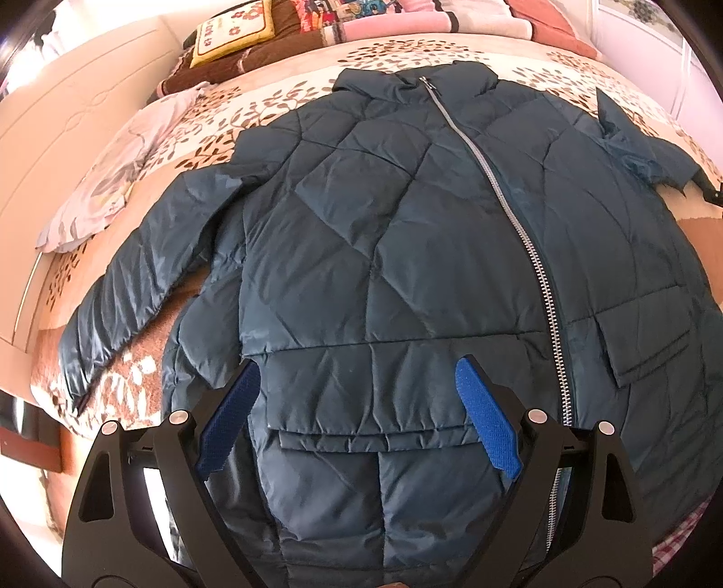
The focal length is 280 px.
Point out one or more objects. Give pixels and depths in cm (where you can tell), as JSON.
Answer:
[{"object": "flap pocket", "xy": [370, 398], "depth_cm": 13.3}, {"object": "dark teal quilted jacket", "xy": [384, 235], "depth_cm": 18.2}, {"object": "pale cloth", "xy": [103, 181]}]

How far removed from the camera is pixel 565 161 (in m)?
0.200

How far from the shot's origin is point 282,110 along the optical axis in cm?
39.1

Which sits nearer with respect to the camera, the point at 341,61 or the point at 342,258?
the point at 342,258

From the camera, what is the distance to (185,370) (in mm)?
163

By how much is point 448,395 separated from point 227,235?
0.207m

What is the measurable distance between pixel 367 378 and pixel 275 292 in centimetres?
7.9

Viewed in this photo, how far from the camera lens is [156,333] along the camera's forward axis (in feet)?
0.742

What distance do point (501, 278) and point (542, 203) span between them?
9.0 centimetres

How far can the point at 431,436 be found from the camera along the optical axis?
0.125 m

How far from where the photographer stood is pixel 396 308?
0.505ft

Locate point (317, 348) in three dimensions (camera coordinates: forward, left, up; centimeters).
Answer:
(14.8, 2.2, -3.2)

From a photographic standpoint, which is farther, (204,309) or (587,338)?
(204,309)

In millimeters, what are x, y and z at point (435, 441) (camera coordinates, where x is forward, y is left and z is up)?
(125, -41, -79)

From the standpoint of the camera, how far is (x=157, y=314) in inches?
9.25

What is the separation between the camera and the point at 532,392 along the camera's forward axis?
12.1cm

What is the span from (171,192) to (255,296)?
22.0cm

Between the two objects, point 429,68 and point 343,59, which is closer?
point 429,68
